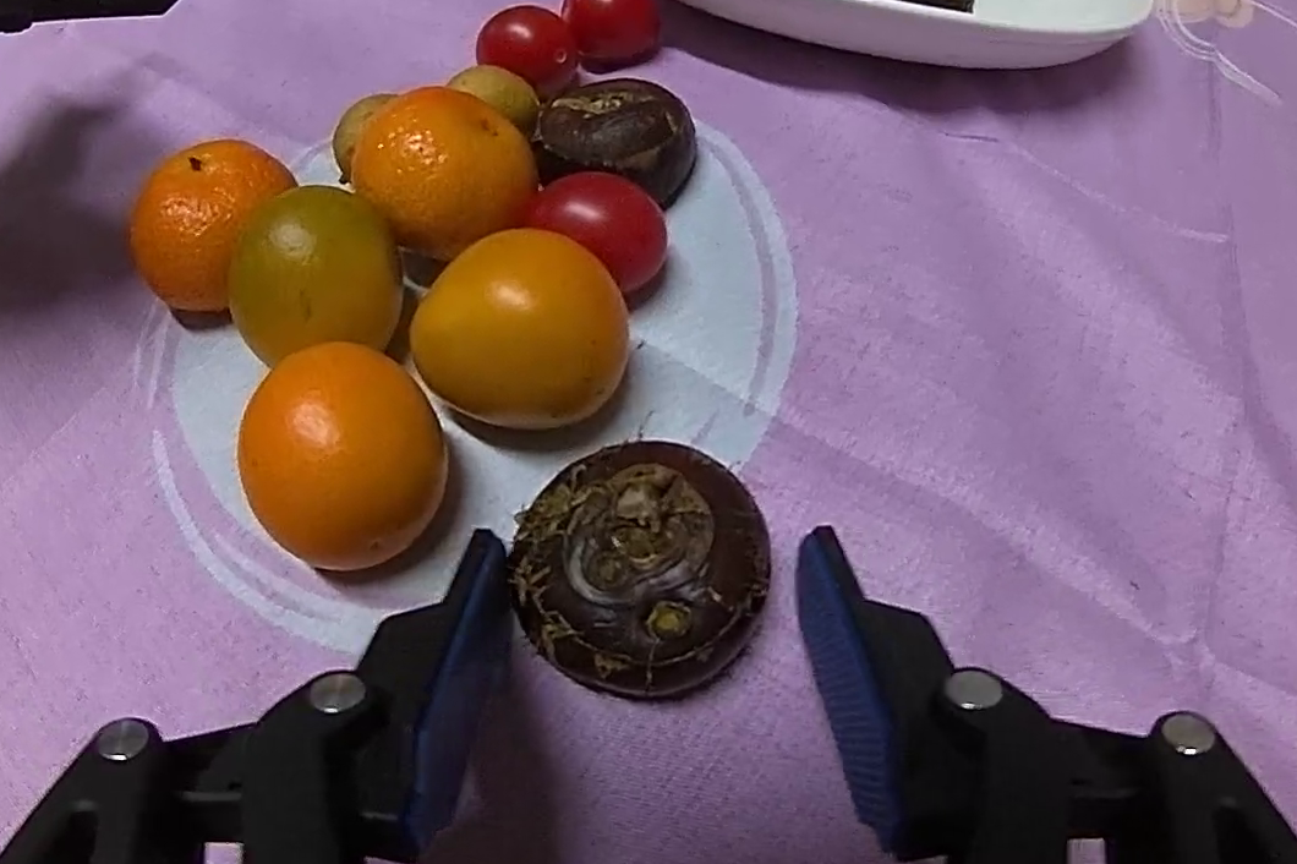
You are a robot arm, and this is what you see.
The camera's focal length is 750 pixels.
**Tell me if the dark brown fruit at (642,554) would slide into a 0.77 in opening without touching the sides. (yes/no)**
No

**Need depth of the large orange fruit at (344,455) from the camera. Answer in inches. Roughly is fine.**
The large orange fruit at (344,455) sits about 4 in away.

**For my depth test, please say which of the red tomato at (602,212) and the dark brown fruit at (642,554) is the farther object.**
The red tomato is more distant.

